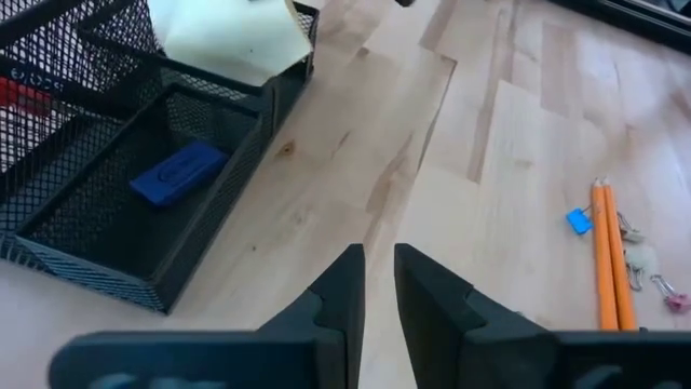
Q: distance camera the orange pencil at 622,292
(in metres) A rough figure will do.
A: 0.21 m
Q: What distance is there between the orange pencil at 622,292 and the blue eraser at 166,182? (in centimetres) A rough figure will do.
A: 27 cm
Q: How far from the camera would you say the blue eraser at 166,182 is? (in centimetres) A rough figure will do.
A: 18 cm
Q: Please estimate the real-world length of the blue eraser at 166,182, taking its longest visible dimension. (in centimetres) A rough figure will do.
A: 5 cm
